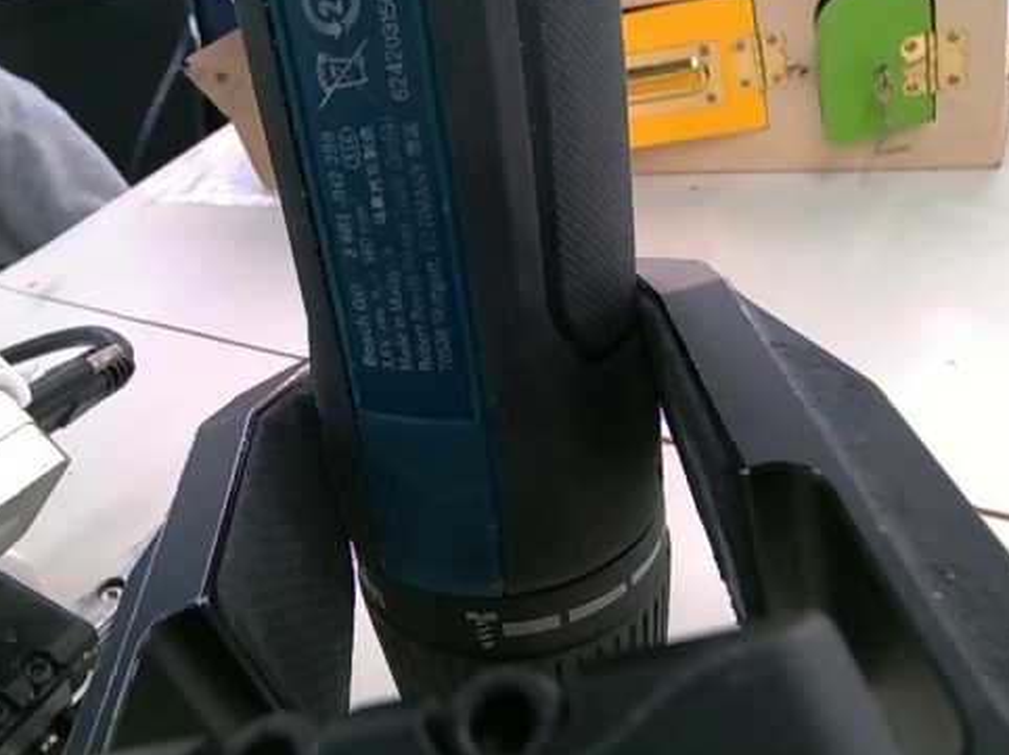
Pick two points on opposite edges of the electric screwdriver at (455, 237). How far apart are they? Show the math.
Physical span ≈ 3.1 cm
Opposite edges: (294, 251), (631, 222)
Span in pixels = √((631 - 294)² + (251 - 222)²) = 338 px
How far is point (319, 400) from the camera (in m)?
0.080
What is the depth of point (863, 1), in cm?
32.2
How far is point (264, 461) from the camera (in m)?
0.075
